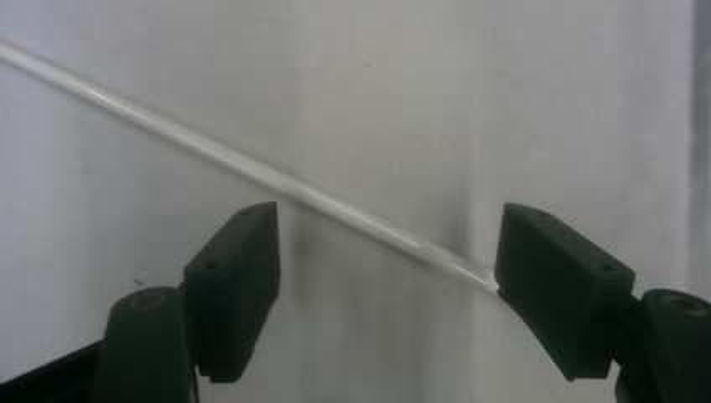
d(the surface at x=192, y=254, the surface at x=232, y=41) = 0.07 meters
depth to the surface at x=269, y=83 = 0.11 meters
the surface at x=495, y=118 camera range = 0.12 meters
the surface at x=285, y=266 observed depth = 0.12 meters
